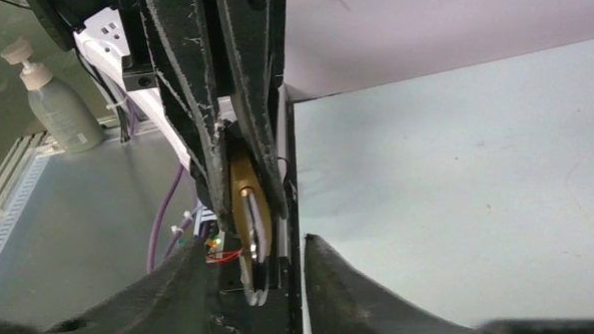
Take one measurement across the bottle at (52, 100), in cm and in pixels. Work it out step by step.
Physical size ≈ 20.7 cm
Endpoints: (8, 47), (91, 147)
Apparent size = √((91 − 8)² + (147 − 47)²) = 130 px
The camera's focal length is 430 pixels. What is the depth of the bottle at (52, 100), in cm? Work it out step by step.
Distance = focal length × physical size / apparent size = 430 × 20.7 / 130 = 68.5 cm
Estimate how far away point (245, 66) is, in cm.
15.3
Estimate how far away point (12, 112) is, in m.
2.00
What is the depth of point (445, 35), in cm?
69.1
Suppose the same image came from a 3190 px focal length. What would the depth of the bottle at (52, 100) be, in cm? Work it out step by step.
Distance = focal length × physical size / apparent size = 3190 × 20.7 / 130 = 507.9 cm
